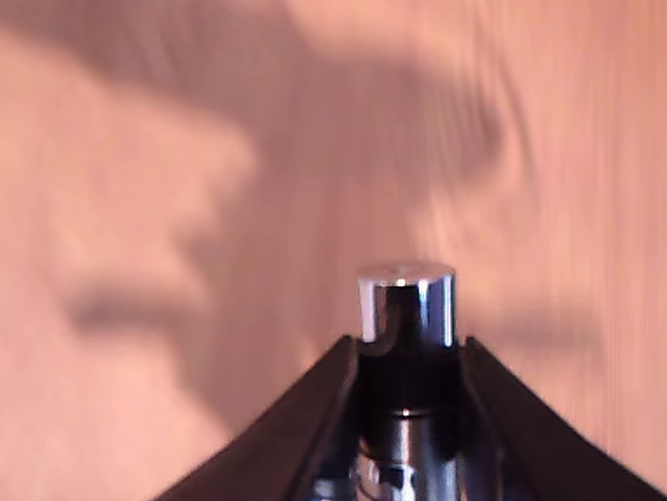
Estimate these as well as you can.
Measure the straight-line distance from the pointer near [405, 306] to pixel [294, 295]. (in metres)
Roughly 0.207 m in a straight line.
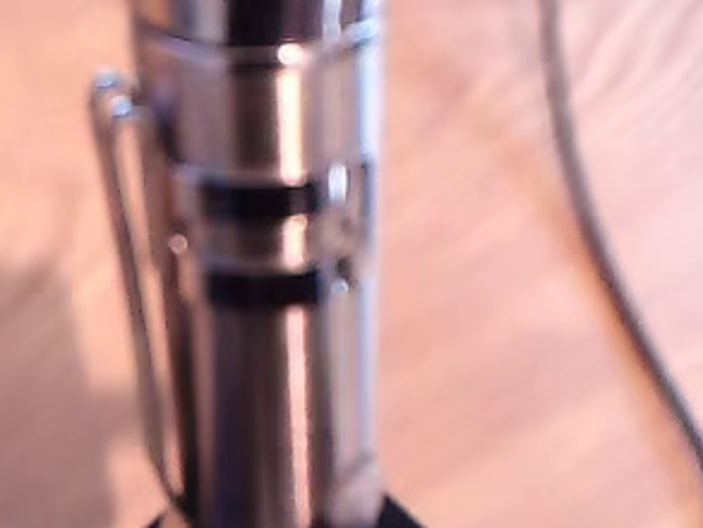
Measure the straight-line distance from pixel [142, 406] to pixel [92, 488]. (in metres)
Roughly 0.024 m in a straight line.
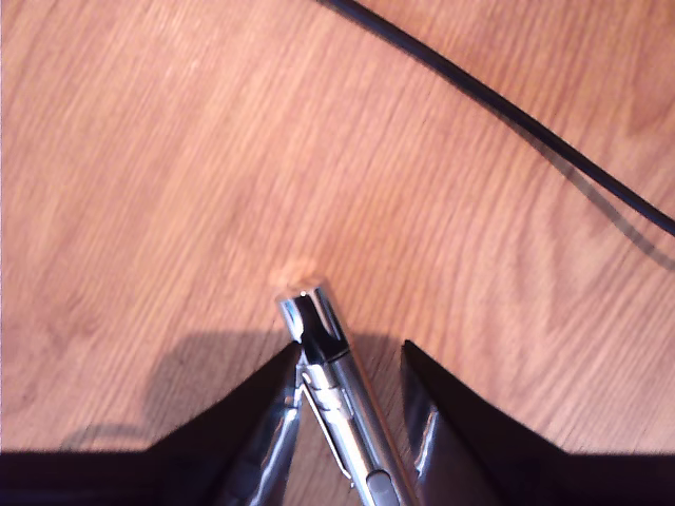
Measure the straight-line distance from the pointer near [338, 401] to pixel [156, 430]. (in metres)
Roughly 0.056 m in a straight line.
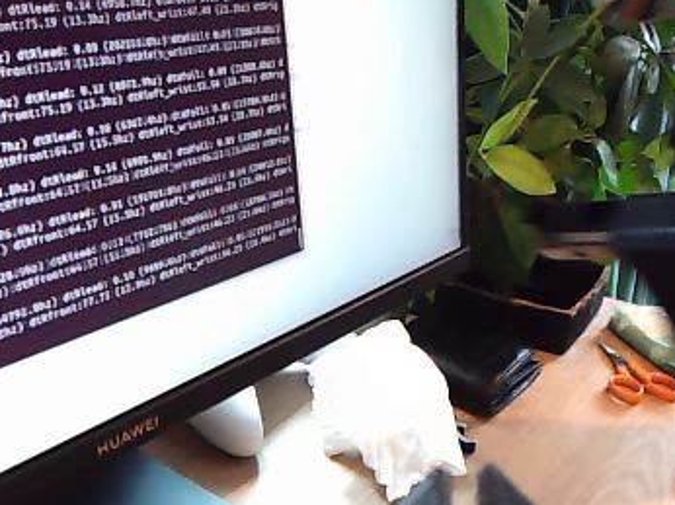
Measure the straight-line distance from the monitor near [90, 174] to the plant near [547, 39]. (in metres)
Roughly 0.406 m in a straight line.
